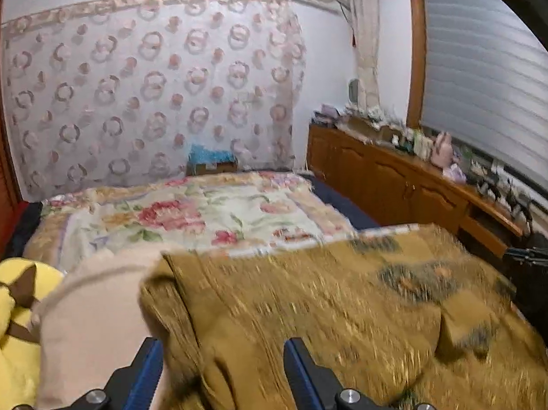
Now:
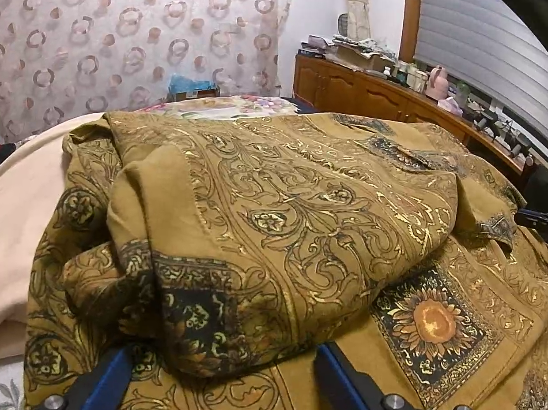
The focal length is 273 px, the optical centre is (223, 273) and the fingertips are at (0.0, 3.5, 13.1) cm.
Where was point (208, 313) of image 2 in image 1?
out of view
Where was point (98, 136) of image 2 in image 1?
[164, 280]
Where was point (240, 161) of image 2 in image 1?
[282, 326]
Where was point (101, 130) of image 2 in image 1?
[167, 277]
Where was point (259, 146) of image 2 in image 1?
[293, 305]
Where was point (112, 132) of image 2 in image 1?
[177, 281]
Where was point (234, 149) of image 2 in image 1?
[277, 314]
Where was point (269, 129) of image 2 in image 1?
[297, 264]
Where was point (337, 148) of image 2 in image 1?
[351, 288]
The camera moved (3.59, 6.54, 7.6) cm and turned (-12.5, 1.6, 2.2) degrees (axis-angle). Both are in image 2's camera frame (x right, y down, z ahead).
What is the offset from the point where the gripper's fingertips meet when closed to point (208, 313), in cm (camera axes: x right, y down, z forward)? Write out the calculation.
In image 1: out of view, so can't triangulate
Depth: about 9.8 cm
Right of the camera = (x - centre x) * depth / focal length = (208 - 223) * 9.8 / 273 = -0.5 cm
Down from the camera = (y - centre y) * depth / focal length = (313 - 273) * 9.8 / 273 = 1.4 cm
From the fingertips = (right, down, depth) - fingertips = (-0.5, 1.4, 9.8) - (0.0, 3.5, 13.1) = (-0.5, -2.1, -3.3) cm
If I closed now, would that point be between the fingertips? no
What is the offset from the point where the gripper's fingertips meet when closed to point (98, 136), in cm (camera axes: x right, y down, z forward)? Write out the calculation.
In image 1: (164, 280)
Lens distortion: too large to triangulate
Depth: about 17.6 cm
Right of the camera: about -9.7 cm
Down from the camera: about -10.7 cm
From the fingertips = (right, down, depth) - fingertips = (-9.7, -10.7, 17.6) - (0.0, 3.5, 13.1) = (-9.7, -14.2, 4.5) cm
If I closed now, would that point be between the fingertips? no
